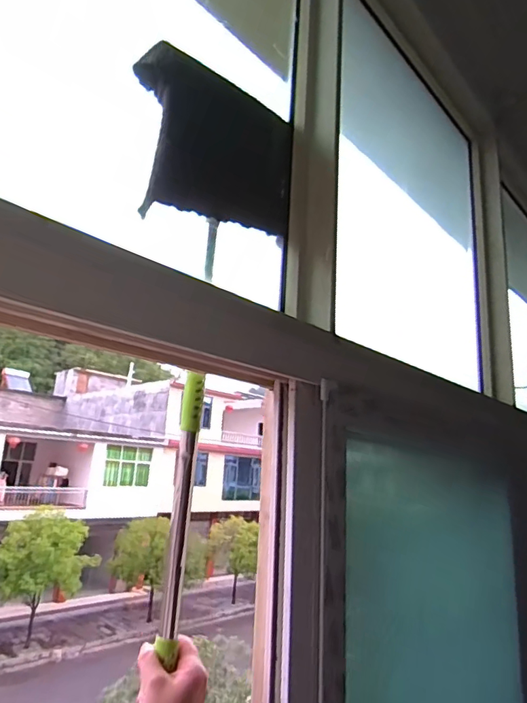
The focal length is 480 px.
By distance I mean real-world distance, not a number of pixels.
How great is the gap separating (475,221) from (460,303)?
0.20 m

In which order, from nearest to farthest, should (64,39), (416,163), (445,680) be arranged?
(64,39)
(445,680)
(416,163)

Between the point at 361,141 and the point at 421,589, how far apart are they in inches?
42.23

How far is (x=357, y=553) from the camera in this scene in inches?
47.05

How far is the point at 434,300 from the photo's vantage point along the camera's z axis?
120.8cm

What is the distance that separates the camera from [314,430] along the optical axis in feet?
1.84

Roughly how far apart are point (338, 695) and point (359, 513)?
0.74 metres

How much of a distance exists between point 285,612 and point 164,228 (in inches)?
17.77

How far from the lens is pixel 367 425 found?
4.202 feet

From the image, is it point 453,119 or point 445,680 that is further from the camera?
point 453,119

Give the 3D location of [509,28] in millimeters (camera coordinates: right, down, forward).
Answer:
(560, -735, 1102)

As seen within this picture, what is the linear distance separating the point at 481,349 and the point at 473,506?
0.35 m

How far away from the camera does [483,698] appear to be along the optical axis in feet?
2.98

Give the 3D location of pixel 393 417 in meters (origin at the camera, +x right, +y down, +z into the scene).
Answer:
(0.333, 0.170, 1.238)

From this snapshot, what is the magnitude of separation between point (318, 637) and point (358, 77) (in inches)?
46.12

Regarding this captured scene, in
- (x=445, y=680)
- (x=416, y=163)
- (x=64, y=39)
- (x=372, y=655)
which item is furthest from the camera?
(x=416, y=163)

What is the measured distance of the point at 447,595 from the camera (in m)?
1.02

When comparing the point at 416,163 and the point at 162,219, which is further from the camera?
the point at 416,163

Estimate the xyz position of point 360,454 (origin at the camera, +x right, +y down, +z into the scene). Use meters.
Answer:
(0.255, 0.271, 1.272)

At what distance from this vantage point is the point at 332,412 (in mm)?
578

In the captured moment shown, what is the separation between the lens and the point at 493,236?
44.76 inches

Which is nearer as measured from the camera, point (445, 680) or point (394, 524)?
point (445, 680)

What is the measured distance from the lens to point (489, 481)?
103.0 cm
